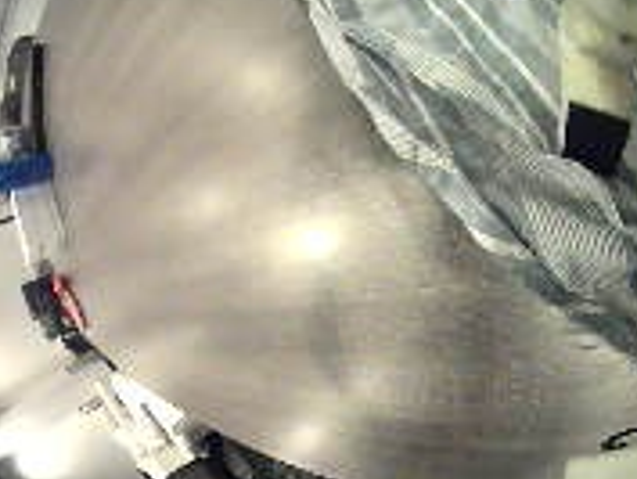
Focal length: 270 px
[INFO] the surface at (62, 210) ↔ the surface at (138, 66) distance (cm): 50
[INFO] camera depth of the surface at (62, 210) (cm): 47
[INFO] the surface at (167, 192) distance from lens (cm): 24
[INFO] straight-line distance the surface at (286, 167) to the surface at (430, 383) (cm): 17
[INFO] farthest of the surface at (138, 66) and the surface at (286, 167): surface at (138, 66)
